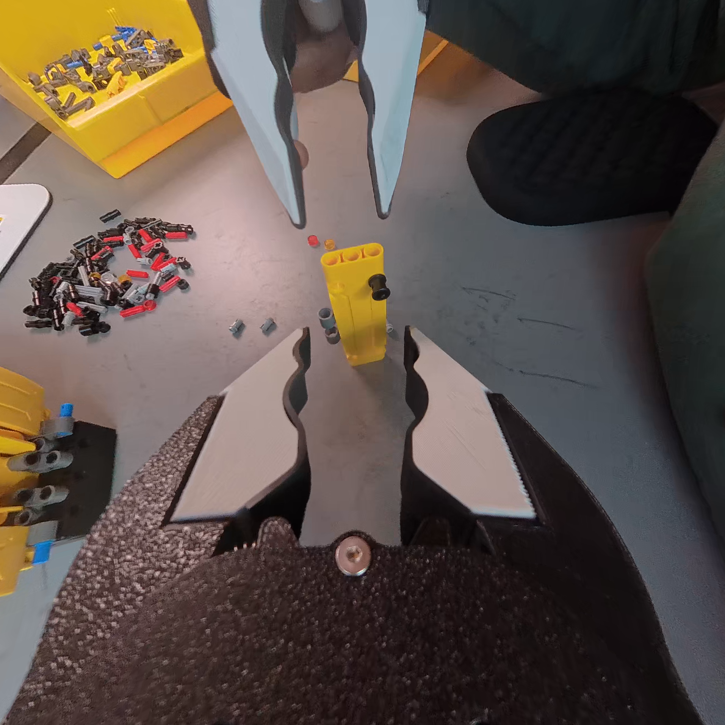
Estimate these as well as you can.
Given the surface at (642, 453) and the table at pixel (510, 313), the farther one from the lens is the table at pixel (510, 313).
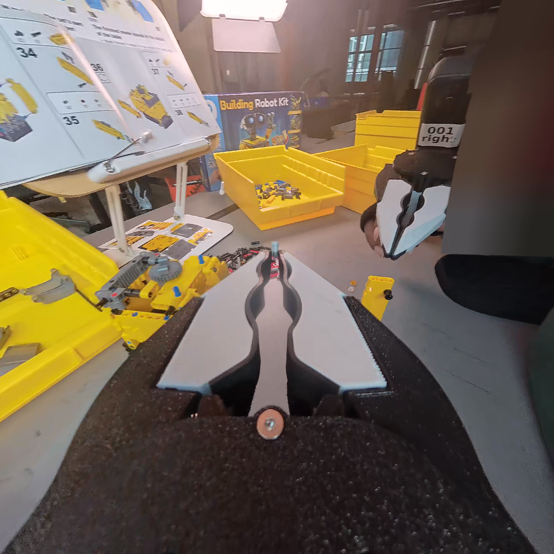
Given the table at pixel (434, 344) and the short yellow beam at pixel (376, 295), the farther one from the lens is the table.
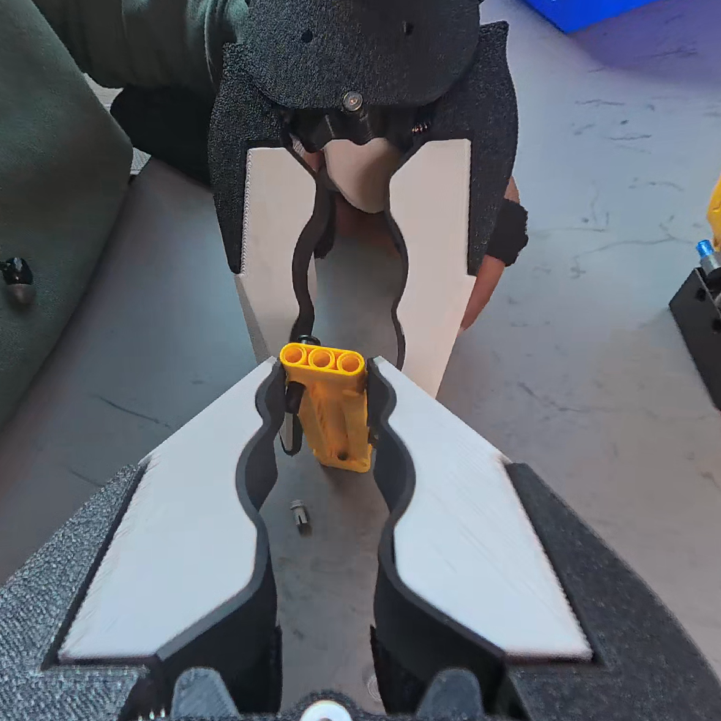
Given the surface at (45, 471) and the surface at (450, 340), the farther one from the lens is the surface at (45, 471).
